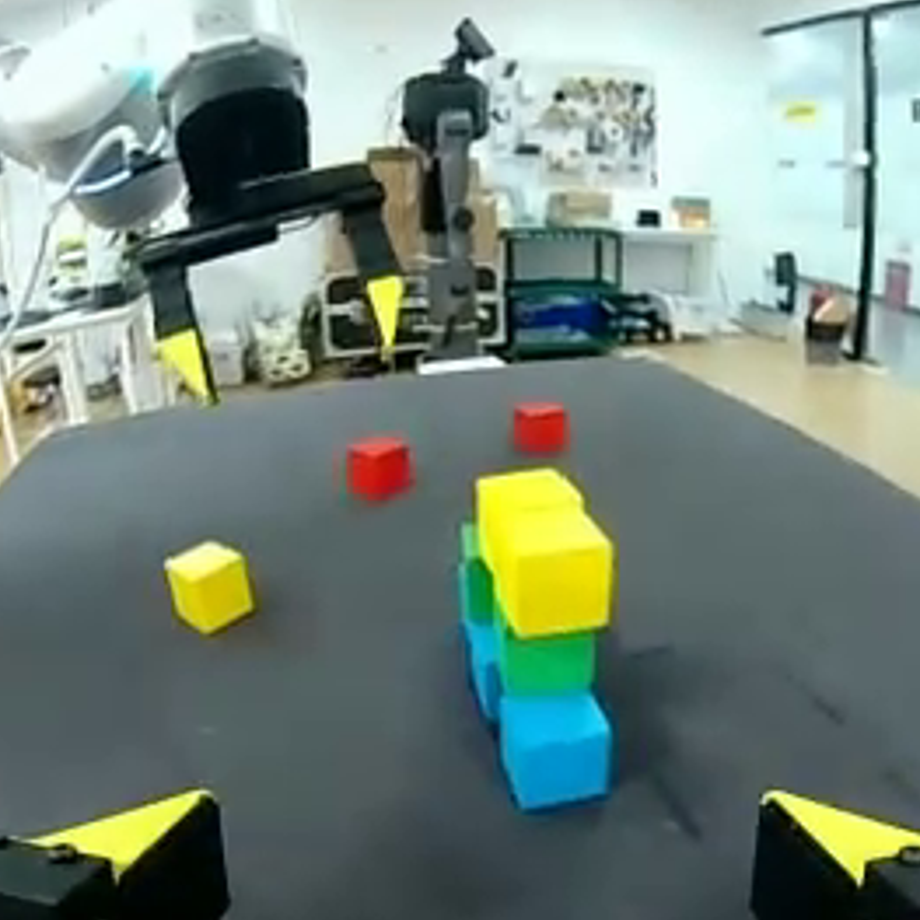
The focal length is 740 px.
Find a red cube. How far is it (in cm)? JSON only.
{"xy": [379, 466], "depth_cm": 47.4}
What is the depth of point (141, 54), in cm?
35.0
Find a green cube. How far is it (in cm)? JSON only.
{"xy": [536, 666], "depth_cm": 24.2}
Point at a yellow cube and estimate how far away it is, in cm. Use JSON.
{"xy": [557, 568], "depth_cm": 22.1}
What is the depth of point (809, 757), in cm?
25.4
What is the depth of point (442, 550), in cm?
41.2
